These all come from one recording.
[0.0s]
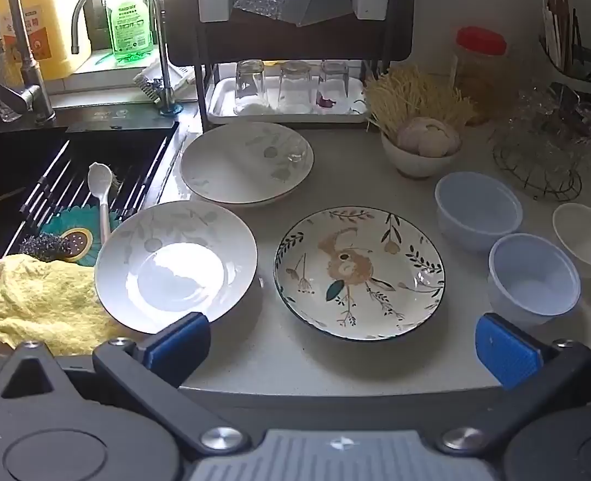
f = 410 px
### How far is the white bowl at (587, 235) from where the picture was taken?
18.7 inches

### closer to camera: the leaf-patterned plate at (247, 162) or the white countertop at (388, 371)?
The white countertop

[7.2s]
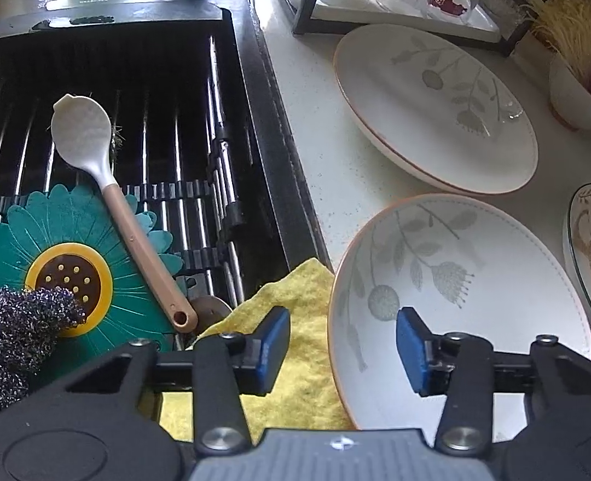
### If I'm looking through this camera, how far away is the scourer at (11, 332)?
8.1 inches

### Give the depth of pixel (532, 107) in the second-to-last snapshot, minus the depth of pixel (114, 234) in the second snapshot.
8.3 inches

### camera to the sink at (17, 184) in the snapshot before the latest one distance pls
30.7 inches

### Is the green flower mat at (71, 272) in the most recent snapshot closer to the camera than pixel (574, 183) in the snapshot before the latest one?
Yes

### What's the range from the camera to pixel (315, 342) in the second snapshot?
8.3 inches

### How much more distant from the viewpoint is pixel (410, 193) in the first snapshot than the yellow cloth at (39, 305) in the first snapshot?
5.9 inches

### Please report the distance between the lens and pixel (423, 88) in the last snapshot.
13.0 inches

